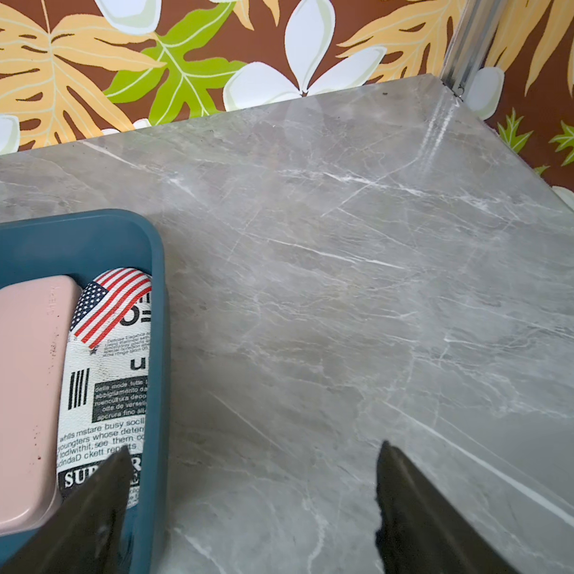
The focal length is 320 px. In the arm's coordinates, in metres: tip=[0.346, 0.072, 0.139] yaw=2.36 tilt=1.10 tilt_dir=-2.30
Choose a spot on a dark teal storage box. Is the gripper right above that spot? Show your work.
Dark teal storage box: pixel (99, 240)
Where the gripper would land: (267, 507)
Gap right in the image ≈ -0.126 m
Gap up in the image ≈ 0.161 m
Image right, in the arm's axes = (cos(yaw), sin(yaw)) = (cos(2.36), sin(2.36)) = (-0.710, 0.704)
Image up, in the arm's axes = (-sin(yaw), cos(yaw)) = (-0.704, -0.710)
Move = gap right * image right + gap up * image up = -0.126 * (-0.710, 0.704) + 0.161 * (-0.704, -0.710) = (-0.024, -0.203) m
Target = tip + move = (0.346, 0.072) + (-0.024, -0.203) = (0.322, -0.131) m
Distance to move = sqrt((-0.024)^2 + (-0.203)^2) = 0.204 m
Lined up (within 0.02 m)? 0.204 >= 0.02, so no
